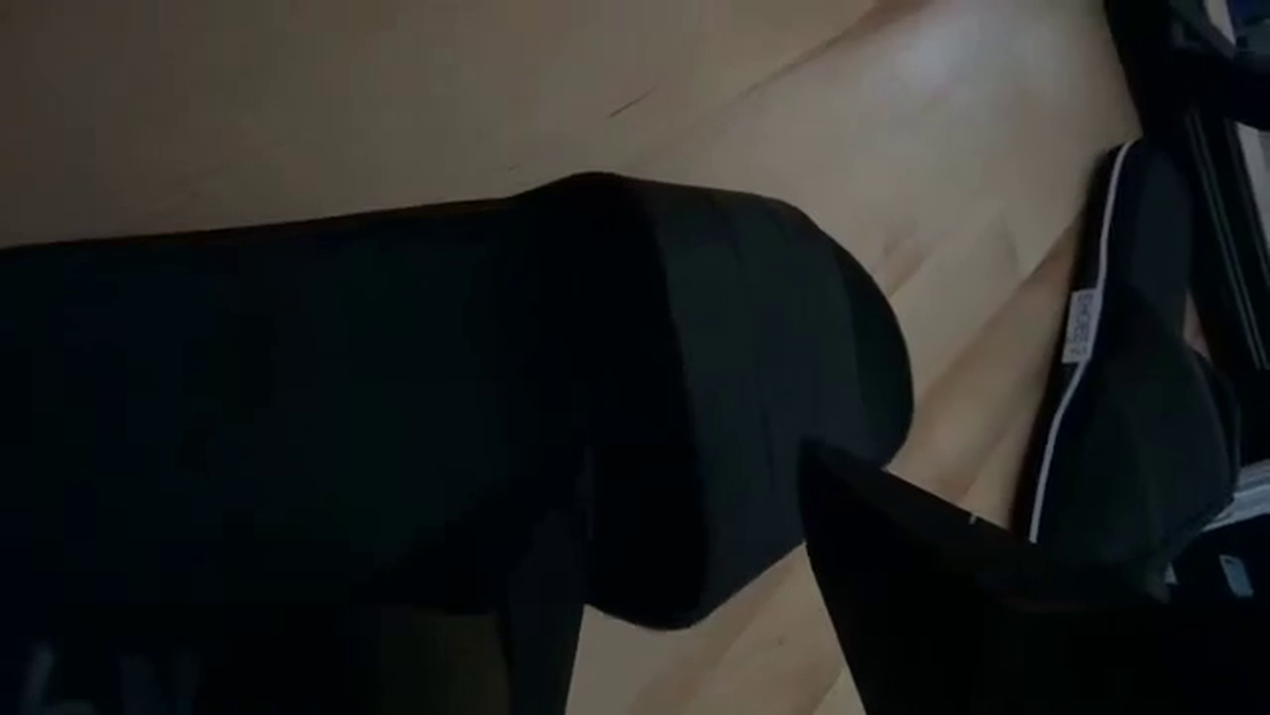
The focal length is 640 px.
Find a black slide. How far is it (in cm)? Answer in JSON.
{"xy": [1132, 467], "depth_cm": 28.9}
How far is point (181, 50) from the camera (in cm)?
13.1
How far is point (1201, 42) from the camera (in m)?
0.35
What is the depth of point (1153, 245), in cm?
32.9
